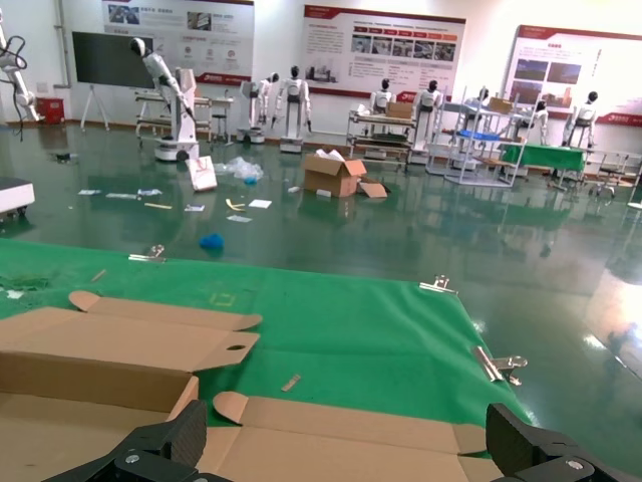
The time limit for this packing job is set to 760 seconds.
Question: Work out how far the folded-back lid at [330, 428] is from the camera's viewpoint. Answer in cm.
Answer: 43.0

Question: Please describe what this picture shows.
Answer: The picture shows an open cardboard box on a cloth-covered surface in front of a gripper, with a large room beyond containing several robots, scattered litter on a shiny floor and display boards on the wall.

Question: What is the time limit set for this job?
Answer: The time limit is 760 seconds.

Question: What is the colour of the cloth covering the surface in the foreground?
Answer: Bright green.

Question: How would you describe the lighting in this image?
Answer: The room is brightly lit, with visible reflections on the glossy floor.

